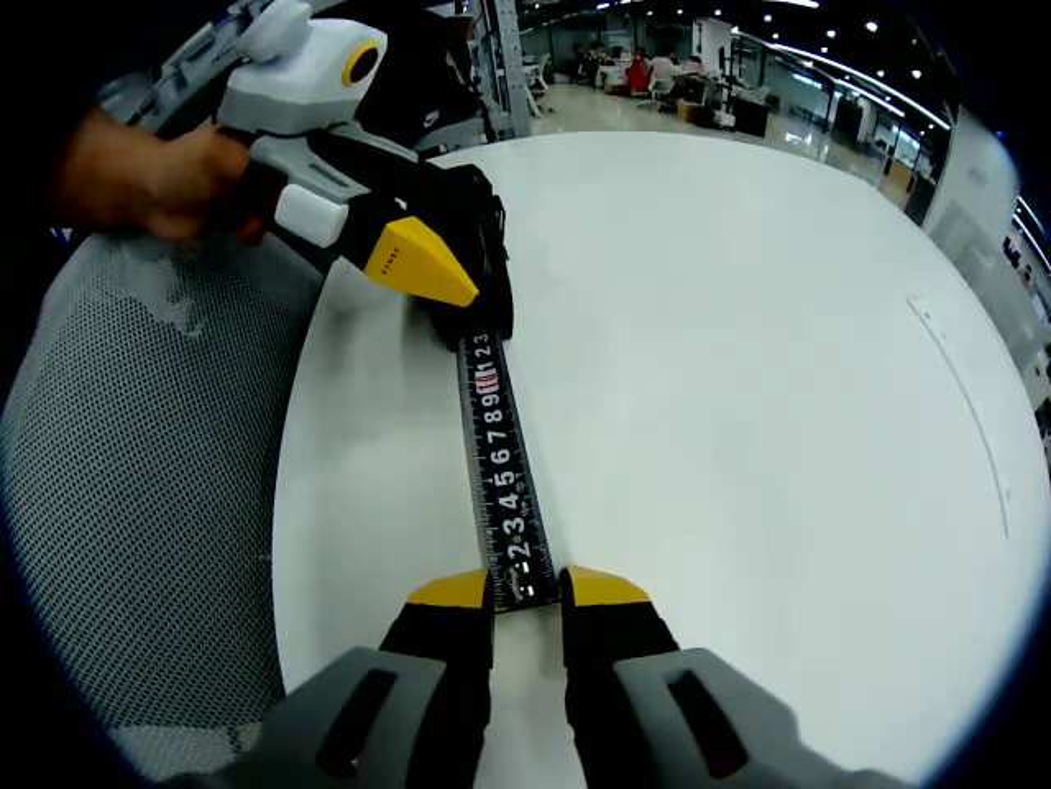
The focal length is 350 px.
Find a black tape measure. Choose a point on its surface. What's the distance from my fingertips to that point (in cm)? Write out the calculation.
Where the fingertips would meet: at (541, 565), depth ≈ 12.5 cm
Black tape measure: at (516, 549), depth ≈ 11.7 cm
Forward = object depth − fingertip depth = 11.7 − 12.5 = -0.8 cm
Right of the fingertips ≈ -0.9 cm
Down from the fingertips ≈ -1.0 cm
Distance = √(forward² + right² + down²) = √((-0.8)² + (-0.9)² + (-1.0)²) = 1.6 cm
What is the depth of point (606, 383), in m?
0.171
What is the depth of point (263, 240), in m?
0.207
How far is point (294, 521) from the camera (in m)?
0.147
